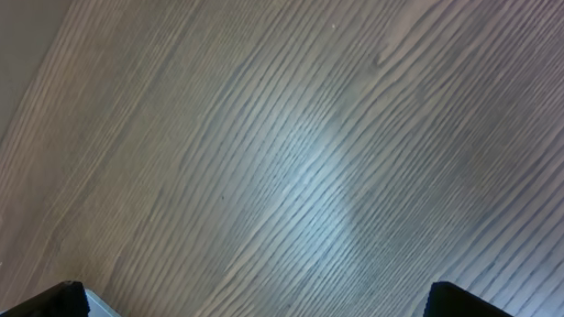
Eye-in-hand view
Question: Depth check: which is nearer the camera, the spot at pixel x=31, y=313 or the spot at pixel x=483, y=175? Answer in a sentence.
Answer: Depth-wise, of the spot at pixel x=31, y=313 and the spot at pixel x=483, y=175, the nearer is the spot at pixel x=31, y=313.

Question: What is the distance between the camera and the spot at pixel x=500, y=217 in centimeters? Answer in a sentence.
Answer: From the viewpoint of this photo, the spot at pixel x=500, y=217 is 33 cm away.

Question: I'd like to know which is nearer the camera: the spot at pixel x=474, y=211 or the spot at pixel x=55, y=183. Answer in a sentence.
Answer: Of the two, the spot at pixel x=474, y=211 and the spot at pixel x=55, y=183, the one nearest the camera is the spot at pixel x=474, y=211.

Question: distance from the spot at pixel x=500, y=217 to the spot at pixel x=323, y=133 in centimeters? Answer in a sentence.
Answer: The actual distance between the spot at pixel x=500, y=217 and the spot at pixel x=323, y=133 is close to 17 cm.

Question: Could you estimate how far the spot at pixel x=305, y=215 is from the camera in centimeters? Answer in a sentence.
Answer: The camera is separated from the spot at pixel x=305, y=215 by 37 cm.

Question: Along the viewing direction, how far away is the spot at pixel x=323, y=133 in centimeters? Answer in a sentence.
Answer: The z-distance from the camera to the spot at pixel x=323, y=133 is 37 cm.

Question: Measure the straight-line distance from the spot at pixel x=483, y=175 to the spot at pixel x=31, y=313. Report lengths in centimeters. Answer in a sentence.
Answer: The real-world distance between the spot at pixel x=483, y=175 and the spot at pixel x=31, y=313 is approximately 35 cm.

